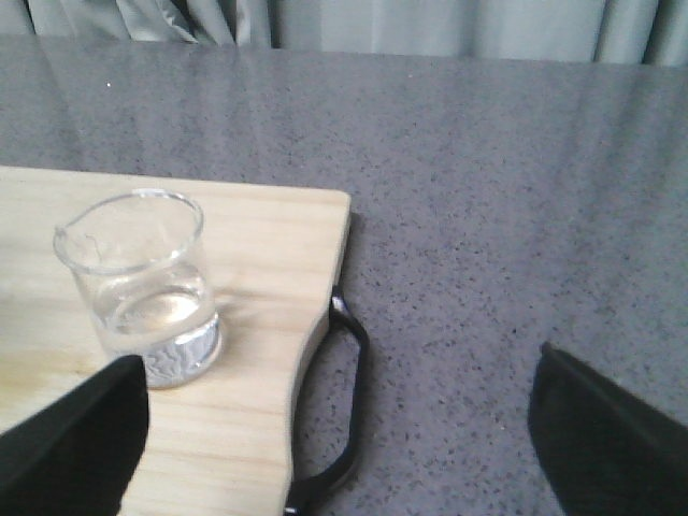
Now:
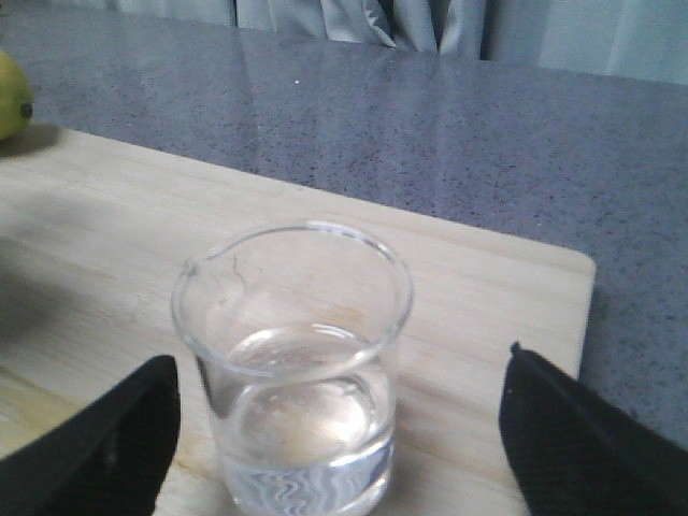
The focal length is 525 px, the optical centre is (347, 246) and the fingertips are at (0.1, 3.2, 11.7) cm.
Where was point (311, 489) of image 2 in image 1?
[169, 358]
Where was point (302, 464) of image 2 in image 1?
[160, 342]
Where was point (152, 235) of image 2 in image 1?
[6, 234]
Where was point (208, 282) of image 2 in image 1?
[75, 239]
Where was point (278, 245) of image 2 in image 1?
[114, 212]
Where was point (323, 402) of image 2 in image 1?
[167, 306]
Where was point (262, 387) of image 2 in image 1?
[128, 303]
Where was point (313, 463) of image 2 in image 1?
[167, 340]
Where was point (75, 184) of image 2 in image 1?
out of view
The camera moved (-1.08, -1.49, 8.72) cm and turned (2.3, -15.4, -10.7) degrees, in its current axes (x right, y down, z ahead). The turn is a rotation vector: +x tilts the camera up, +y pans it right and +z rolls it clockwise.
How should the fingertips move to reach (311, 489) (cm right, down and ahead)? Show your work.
Same point in image 1: (169, 358)
Lens distortion: small
Corrected for the turn = (169, 358) rotated by (-2.3, 15.4, 10.7) degrees = (297, 353)
Disparity in y = 353 - 489 = -136 px
Pixels from centre = 353 - 246 = 107 px
Depth = (focal length * move down - pixels from centre * move ahead) / disparity = (525 * (-1.49) - 107 * 8.72) / (-136) = (-782.25 - 933.04) / (-136) = -1715.29 / (-136) = 12.6 cm
Right of the camera = (x - centre x) * depth / focal length = (311 - 347) * 12.6 / 525 = -0.9 cm
Down from the camera = (y - centre y) * depth / focal length = (489 - 246) * 12.6 / 525 = 5.8 cm
Offset = (right, down, depth) - fingertips = (-0.9, 5.8, 12.6) - (0.1, 3.2, 11.7) = (-1.0, 2.6, 0.9) cm
Between the fingers? no
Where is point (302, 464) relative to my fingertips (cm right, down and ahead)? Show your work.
Same point in image 1: (160, 342)
Lens distortion: small
Corrected for the turn = (160, 342) rotated by (-2.3, 15.4, 10.7) degrees = (292, 336)
Disparity in y = 336 - 464 = -128 px
Pixels from centre = 336 - 246 = 90 px
Depth = (focal length * move down - pixels from centre * move ahead) / disparity = (525 * (-1.49) - 90 * 8.72) / (-128) = (-782.25 - 784.8) / (-128) = -1567.05 / (-128) = 12.2 cm
Right of the camera = (x - centre x) * depth / focal length = (302 - 347) * 12.2 / 525 = -1.0 cm
Down from the camera = (y - centre y) * depth / focal length = (464 - 246) * 12.2 / 525 = 5.1 cm
Offset = (right, down, depth) - fingertips = (-1.0, 5.1, 12.2) - (0.1, 3.2, 11.7) = (-1.1, 1.9, 0.5) cm
Between the fingers? no
